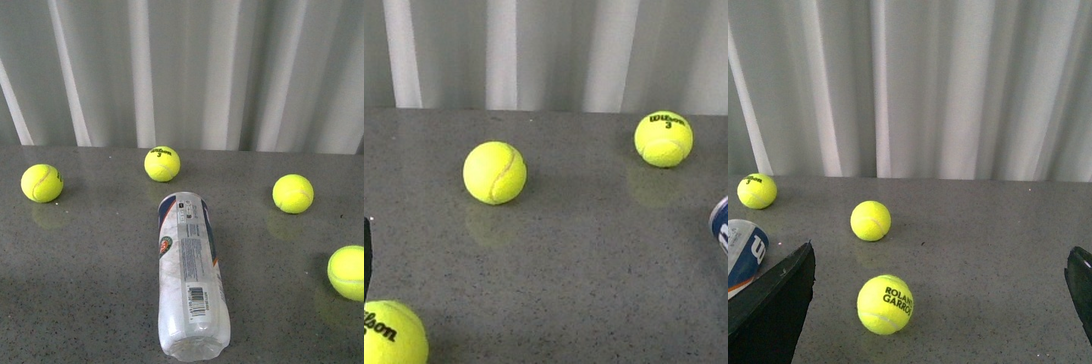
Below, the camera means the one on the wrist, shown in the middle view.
What's the grasp width for the plain ball @ (x=493, y=172)? (Unit: millimeters)

66

Depth of the Wilson ball @ (x=382, y=353) from the viewer? (Unit: millimeters)

309

